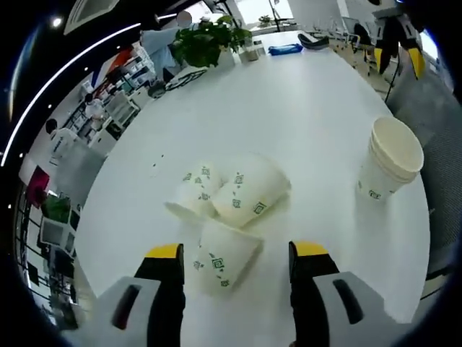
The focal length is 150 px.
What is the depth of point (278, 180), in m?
0.174
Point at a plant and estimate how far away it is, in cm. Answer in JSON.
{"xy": [199, 46], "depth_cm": 47.6}
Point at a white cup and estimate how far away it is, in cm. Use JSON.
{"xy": [257, 182], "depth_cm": 17.3}
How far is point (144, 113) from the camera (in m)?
0.764
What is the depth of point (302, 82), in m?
0.353
